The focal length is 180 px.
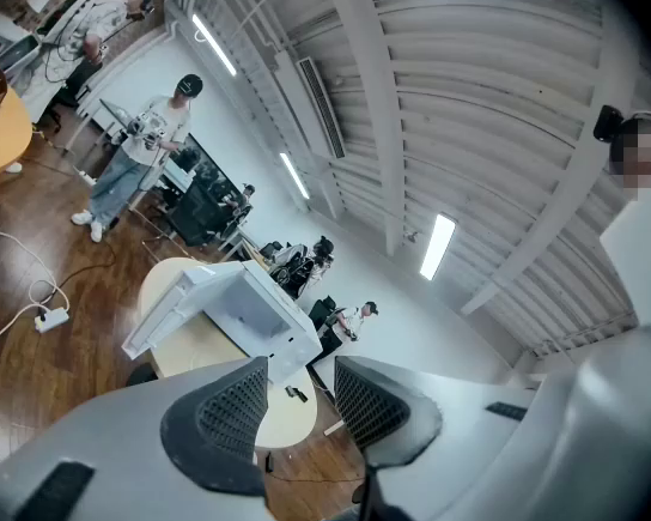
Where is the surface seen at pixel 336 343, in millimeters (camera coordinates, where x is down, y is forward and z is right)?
(1308, 2706, 199)

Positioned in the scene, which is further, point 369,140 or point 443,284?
point 443,284

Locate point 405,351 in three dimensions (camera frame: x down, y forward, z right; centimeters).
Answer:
(146.7, 267.4, 133.4)

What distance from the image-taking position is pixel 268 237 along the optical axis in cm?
475.0

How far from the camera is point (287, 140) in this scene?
3601 mm

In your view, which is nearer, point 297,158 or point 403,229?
point 403,229

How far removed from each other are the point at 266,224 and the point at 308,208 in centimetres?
125.0

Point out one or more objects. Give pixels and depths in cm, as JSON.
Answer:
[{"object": "microwave", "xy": [243, 313], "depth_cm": 77.4}]

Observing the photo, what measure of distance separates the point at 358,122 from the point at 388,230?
1.720 meters

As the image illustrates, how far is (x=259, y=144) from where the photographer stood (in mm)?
3556

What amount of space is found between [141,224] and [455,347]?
16.076ft

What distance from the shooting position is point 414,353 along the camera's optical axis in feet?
8.557

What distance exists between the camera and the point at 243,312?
30.76 inches

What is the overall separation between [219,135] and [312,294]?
12.905 feet

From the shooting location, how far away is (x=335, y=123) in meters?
2.119

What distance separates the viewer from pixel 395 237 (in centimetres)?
319.6

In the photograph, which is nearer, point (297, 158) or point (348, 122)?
point (348, 122)

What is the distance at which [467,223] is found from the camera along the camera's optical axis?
194.8cm
